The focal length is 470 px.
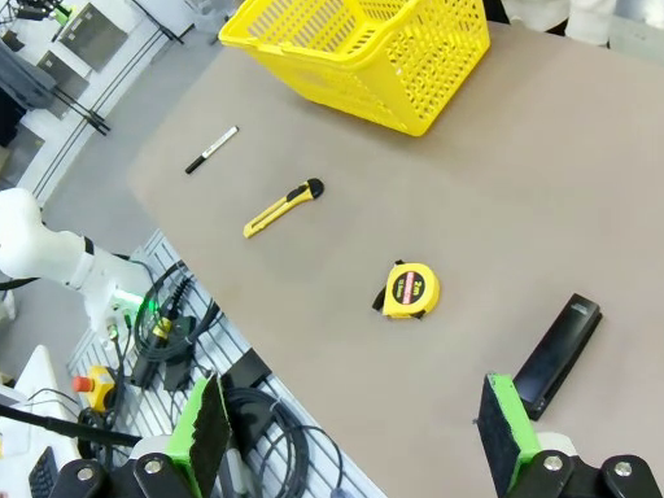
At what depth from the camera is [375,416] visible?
0.479m

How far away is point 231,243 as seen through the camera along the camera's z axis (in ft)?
2.396

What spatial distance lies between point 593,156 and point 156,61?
14.532 feet

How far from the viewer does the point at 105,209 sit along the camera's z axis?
317.9cm

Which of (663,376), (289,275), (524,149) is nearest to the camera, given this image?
(663,376)

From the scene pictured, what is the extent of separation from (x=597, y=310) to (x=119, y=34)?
15.111 ft

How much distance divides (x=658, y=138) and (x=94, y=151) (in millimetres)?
4419

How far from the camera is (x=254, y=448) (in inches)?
27.91

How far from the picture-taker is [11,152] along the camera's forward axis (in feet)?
11.957

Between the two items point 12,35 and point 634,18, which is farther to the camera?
point 12,35

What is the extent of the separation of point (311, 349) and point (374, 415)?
0.120 metres

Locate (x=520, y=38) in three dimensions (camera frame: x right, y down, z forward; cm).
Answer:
(27.0, -30.3, 59.3)

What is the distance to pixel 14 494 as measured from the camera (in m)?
0.939

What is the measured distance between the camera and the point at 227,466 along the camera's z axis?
2.179 feet

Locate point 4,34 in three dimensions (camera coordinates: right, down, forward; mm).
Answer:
(-2918, -1869, 3134)

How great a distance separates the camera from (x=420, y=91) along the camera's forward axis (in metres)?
0.548

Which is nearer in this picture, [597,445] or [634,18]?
[597,445]

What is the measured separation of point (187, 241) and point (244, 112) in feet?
0.923

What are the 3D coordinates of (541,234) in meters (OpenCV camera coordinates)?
(0.222, -0.015, 0.465)

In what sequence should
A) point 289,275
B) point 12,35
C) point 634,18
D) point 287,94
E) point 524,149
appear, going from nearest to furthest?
point 524,149
point 289,275
point 287,94
point 634,18
point 12,35

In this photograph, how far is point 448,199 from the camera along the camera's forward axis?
0.550 metres

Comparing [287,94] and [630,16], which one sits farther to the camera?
[630,16]

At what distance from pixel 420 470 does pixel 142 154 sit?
94.7cm
